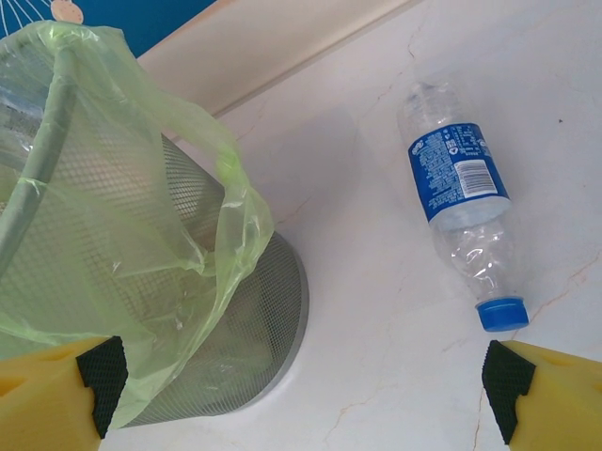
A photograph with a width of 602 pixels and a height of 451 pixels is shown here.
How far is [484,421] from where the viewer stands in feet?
0.89

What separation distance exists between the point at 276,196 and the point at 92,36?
28.5cm

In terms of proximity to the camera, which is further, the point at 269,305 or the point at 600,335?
the point at 269,305

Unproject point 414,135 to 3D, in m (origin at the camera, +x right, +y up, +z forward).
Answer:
(0.109, 0.085, 0.350)

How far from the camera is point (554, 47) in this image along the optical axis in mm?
361

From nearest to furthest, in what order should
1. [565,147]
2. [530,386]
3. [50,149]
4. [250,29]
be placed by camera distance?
[530,386]
[50,149]
[565,147]
[250,29]

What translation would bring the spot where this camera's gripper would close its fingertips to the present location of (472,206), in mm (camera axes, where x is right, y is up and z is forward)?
(136, 49, 198)

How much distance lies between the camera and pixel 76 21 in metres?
0.47

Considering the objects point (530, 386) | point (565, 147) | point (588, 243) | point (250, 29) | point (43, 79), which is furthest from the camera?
point (250, 29)

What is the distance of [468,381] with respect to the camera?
288mm

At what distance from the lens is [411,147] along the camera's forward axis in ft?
1.12

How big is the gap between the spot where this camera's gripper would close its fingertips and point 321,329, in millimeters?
282

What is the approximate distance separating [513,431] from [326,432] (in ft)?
0.92

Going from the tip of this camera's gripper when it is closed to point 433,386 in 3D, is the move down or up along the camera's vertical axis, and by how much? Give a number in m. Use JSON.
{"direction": "down", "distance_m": 0.098}

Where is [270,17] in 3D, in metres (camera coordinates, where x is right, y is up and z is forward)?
(-0.039, 0.281, 0.496)

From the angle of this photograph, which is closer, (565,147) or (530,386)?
(530,386)

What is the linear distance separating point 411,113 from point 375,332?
0.701 feet

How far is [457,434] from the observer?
278mm

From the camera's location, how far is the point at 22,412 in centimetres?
6.2

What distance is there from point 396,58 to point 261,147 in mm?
208

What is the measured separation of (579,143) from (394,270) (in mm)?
193

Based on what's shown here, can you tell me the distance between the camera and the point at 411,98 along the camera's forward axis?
36.8 cm

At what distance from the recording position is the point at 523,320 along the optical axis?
264 millimetres

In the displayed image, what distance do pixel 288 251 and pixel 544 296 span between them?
242 mm

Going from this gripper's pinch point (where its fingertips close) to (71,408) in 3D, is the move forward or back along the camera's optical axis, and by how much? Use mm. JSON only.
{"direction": "back", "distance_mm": 19}

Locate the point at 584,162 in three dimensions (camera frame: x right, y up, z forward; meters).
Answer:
(0.240, 0.054, 0.308)
